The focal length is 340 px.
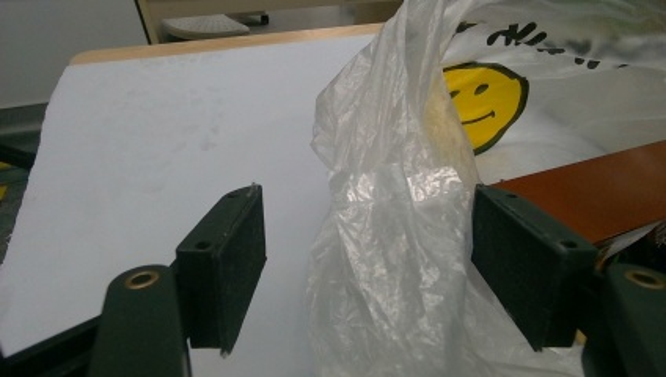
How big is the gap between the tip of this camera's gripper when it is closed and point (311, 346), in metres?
0.089

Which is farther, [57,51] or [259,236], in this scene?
[57,51]

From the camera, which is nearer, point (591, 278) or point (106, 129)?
point (591, 278)

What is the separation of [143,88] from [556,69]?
13.98 inches

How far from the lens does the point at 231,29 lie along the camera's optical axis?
169.9cm

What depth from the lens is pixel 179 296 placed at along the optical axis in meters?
0.070

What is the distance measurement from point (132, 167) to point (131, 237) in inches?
2.72

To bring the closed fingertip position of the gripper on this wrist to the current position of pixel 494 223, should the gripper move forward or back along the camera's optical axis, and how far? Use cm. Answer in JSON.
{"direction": "back", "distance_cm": 2.7}

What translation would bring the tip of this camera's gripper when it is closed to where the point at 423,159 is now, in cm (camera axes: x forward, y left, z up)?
(-2.1, -1.5, 1.5)

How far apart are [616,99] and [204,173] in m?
0.313

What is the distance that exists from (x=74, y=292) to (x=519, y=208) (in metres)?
0.212

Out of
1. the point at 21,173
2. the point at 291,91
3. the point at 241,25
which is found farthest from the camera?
the point at 241,25

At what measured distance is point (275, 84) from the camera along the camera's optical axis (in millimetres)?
349

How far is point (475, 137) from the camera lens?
11.02 inches

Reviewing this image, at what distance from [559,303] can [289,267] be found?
0.490 feet

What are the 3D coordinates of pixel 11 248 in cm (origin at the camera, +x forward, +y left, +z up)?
(19.6, 18.6, -3.5)

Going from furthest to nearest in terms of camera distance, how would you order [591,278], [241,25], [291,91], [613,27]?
[241,25]
[291,91]
[613,27]
[591,278]

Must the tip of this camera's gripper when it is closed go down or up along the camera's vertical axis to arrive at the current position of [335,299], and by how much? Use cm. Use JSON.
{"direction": "down", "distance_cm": 4.9}

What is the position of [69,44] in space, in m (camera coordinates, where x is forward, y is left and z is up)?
(1.124, 0.877, 0.479)

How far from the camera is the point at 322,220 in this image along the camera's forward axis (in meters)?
0.221

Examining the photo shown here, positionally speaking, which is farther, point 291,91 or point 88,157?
point 291,91

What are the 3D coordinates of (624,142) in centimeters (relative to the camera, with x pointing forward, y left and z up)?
(27.1, -23.3, 3.7)

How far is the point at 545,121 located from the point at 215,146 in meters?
0.298

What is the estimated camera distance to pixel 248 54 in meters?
0.398

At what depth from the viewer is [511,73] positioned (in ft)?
0.814

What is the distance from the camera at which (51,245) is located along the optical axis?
0.651 feet

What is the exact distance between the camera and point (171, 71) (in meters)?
0.356
